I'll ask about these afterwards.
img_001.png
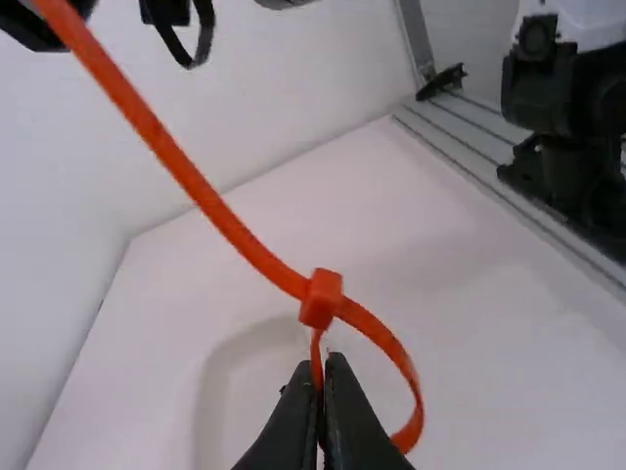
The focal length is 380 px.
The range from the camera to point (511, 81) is three hundred eighteen millimetres.
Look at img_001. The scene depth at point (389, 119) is eight hundred forty-seven millimetres.
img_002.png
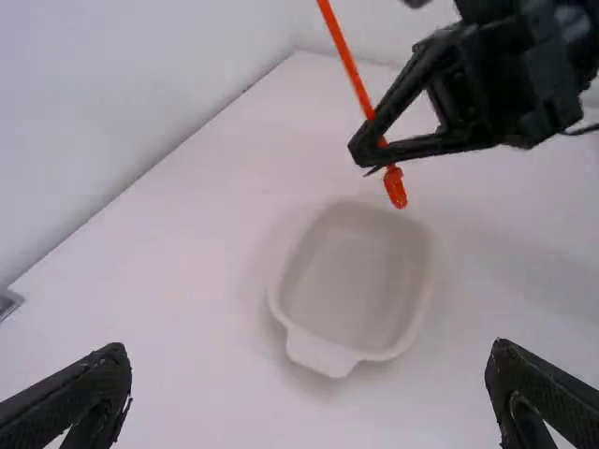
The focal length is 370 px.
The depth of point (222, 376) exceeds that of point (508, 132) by one hundred twenty-seven millimetres.
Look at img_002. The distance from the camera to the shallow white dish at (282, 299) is three hundred sixty-five millimetres.
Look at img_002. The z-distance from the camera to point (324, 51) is eight hundred seventy-five millimetres.
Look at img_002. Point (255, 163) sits five hundred fifty-four millimetres from the camera.
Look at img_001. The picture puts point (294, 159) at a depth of eight hundred eighty-five millimetres.
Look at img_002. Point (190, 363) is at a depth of three hundred thirty-two millimetres.
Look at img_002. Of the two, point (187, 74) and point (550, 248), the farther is point (187, 74).
